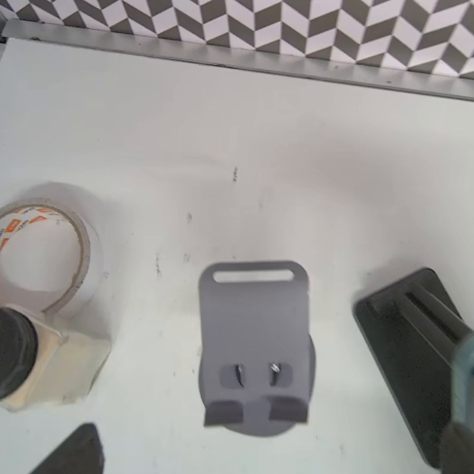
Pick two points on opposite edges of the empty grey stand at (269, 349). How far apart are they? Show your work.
Physical size ≈ 6.2 cm
Opposite edges: (201, 349), (314, 349)
Size in the image = 314 - 201 = 113 px
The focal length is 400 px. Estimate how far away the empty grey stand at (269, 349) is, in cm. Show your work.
Depth = focal length * physical size / size in the image = 400 * 6.2 / 113 = 21.9 cm
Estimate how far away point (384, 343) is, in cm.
29.2
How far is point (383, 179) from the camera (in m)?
0.343
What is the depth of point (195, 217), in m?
0.330
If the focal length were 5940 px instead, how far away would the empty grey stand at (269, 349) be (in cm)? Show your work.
Depth = focal length * physical size / size in the image = 5940 * 6.2 / 113 = 325.9 cm
